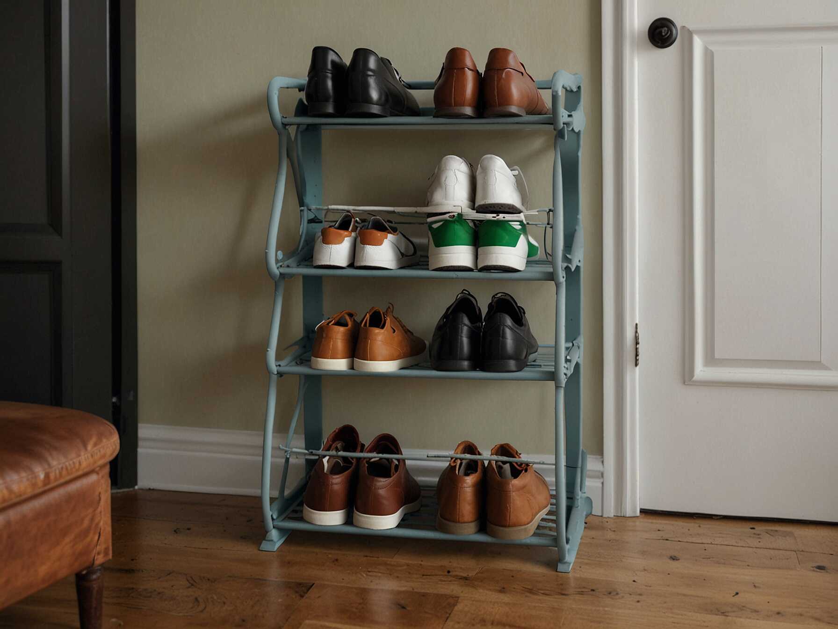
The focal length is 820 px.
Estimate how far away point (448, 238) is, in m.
1.744
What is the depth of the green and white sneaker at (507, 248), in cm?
172.4
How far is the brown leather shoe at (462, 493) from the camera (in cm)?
176.7
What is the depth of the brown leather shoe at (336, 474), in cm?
182.0
